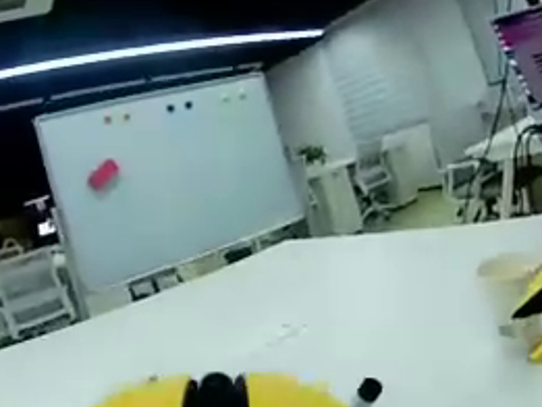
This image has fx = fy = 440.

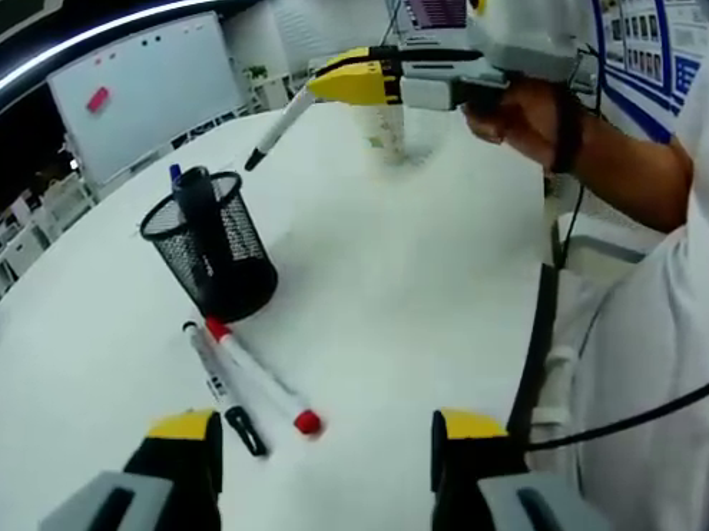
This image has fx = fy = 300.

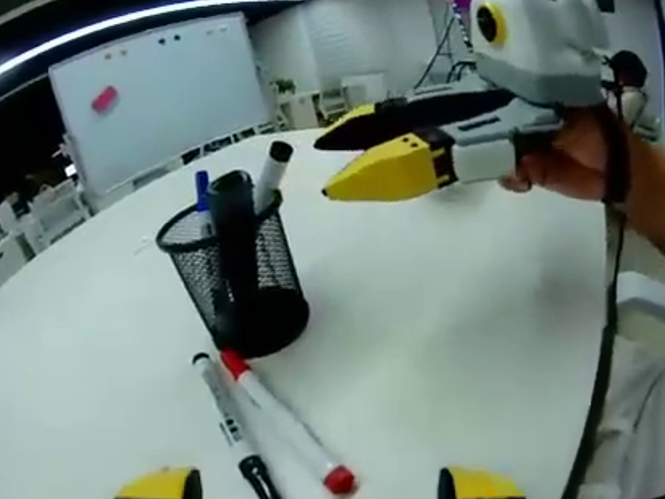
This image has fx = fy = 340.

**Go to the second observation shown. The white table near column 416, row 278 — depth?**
The photo places the white table near column 416, row 278 at a depth of 23 centimeters.

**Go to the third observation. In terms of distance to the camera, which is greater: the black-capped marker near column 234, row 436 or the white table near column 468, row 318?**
Ranking the black-capped marker near column 234, row 436 and the white table near column 468, row 318 by depth, the farther comes out as the white table.

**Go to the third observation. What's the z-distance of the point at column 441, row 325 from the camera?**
Relative to the camera, the point at column 441, row 325 sits at a depth of 22 centimeters.

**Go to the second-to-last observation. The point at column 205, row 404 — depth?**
Seen from the camera, the point at column 205, row 404 lies at a depth of 18 centimeters.

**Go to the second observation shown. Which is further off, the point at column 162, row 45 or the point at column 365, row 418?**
Ranking the point at column 162, row 45 and the point at column 365, row 418 by depth, the farther comes out as the point at column 162, row 45.

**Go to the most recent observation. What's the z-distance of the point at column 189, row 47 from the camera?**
The range from the camera to the point at column 189, row 47 is 118 centimeters.

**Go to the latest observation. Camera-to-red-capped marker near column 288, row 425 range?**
The red-capped marker near column 288, row 425 appears at a camera distance of 16 centimeters.

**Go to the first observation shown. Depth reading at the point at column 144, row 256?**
The point at column 144, row 256 appears at a camera distance of 137 centimeters.

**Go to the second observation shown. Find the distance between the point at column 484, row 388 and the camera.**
Relative to the camera, the point at column 484, row 388 sits at a depth of 16 centimeters.

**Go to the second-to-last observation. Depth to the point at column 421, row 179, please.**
The point at column 421, row 179 sits 35 centimeters from the camera.

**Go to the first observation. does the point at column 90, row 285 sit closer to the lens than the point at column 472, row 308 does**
nope

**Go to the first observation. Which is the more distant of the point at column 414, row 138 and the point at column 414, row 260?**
Of the two, the point at column 414, row 138 and the point at column 414, row 260, the farther is the point at column 414, row 138.

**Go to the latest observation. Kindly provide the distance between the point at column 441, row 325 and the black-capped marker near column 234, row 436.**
The estimated distance from the black-capped marker near column 234, row 436 to the point at column 441, row 325 is 15 centimeters.

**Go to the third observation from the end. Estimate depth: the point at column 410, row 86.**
The camera sees the point at column 410, row 86 at a depth of 510 centimeters.

